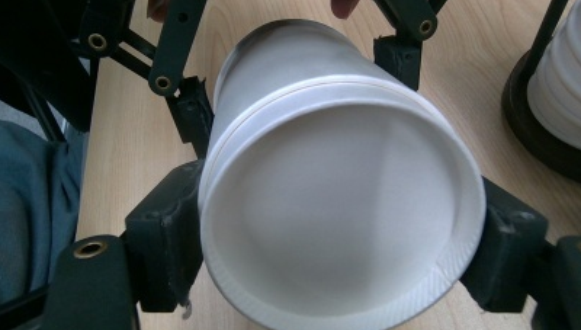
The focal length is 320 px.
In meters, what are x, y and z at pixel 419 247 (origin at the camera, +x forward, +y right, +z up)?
(0.072, 0.030, -0.019)

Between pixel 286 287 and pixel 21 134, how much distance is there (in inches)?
12.63

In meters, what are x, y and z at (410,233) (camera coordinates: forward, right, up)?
(0.071, 0.027, -0.015)

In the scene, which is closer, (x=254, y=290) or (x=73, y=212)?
(x=254, y=290)

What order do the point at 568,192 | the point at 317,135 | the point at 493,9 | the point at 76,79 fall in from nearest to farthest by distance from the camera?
1. the point at 317,135
2. the point at 568,192
3. the point at 493,9
4. the point at 76,79

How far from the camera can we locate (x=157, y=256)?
0.218 ft

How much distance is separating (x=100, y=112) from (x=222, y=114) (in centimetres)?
26.1

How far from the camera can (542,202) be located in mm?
168

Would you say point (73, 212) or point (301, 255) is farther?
point (73, 212)

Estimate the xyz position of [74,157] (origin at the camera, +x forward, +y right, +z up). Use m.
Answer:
(0.281, -0.192, 0.007)

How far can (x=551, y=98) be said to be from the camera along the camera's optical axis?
160mm

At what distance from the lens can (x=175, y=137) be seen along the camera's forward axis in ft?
0.813

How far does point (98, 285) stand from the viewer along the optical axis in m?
0.055

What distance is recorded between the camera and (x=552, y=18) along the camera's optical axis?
154 millimetres

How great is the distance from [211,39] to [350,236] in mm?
269

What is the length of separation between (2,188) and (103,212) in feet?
0.223

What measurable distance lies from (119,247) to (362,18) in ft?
0.840

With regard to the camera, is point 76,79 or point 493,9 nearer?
point 493,9

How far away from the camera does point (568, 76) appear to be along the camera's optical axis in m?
0.147

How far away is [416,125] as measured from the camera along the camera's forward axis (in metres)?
0.061

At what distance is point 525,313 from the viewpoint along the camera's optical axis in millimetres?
146

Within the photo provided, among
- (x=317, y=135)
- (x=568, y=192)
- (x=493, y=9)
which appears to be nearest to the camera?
(x=317, y=135)
